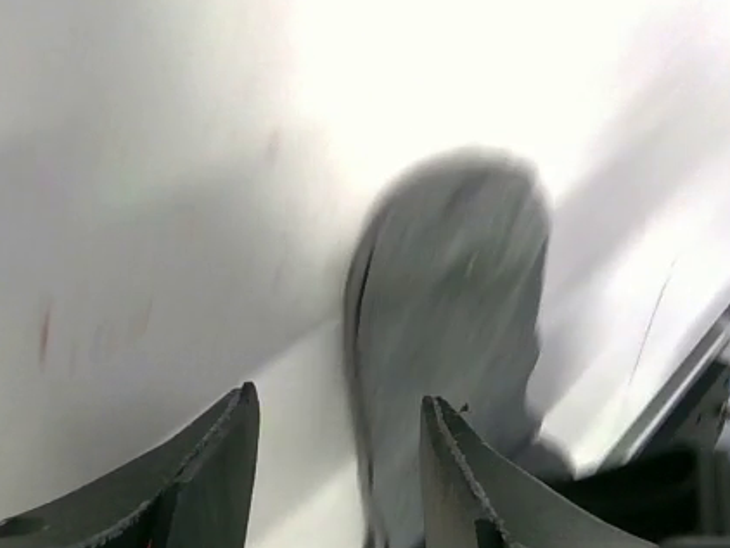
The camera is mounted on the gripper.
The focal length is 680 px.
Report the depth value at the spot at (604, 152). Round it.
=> 10 in
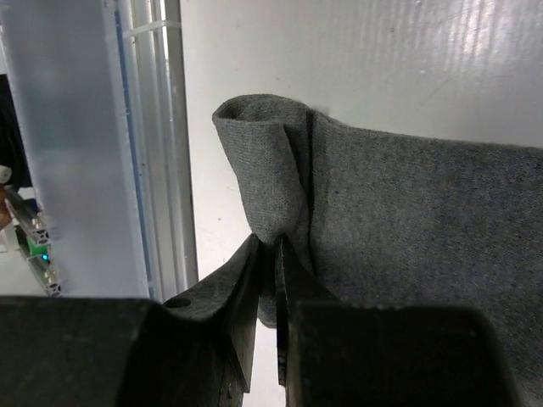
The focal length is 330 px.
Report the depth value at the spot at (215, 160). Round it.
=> 8 in
